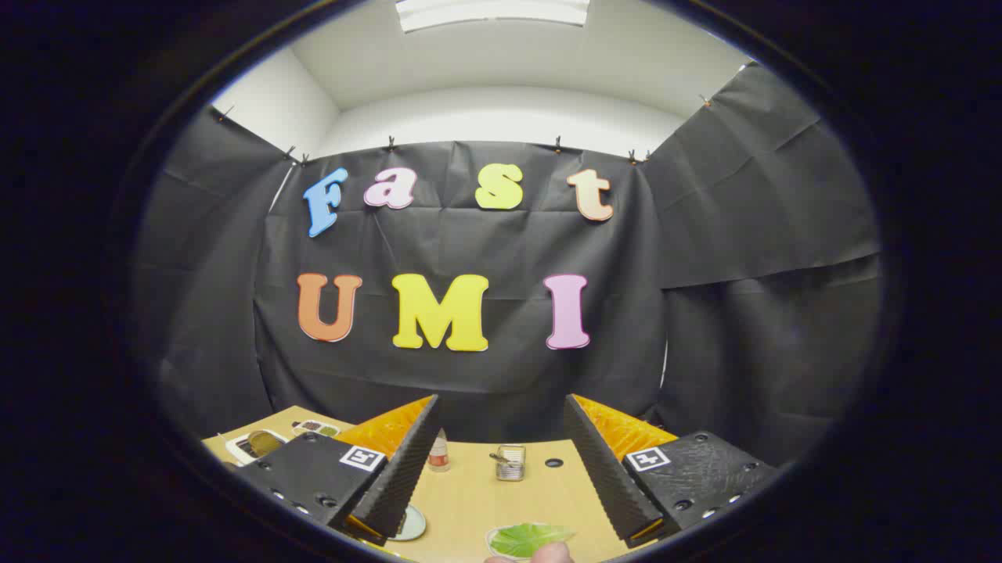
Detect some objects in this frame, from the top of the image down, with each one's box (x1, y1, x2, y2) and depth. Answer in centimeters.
yellow letter: [474, 163, 523, 210]; 93.5 cm
blue letter: [304, 167, 348, 238]; 84.4 cm
pink letter: [363, 167, 417, 209]; 88.9 cm
orange letter: [567, 169, 613, 221]; 94.9 cm
orange letter: [297, 273, 362, 342]; 80.2 cm
yellow letter: [392, 274, 488, 352]; 88.2 cm
pink letter: [543, 274, 589, 350]; 88.1 cm
clear bottle: [428, 429, 449, 472]; 47.7 cm
small metal container: [496, 444, 526, 481]; 46.2 cm

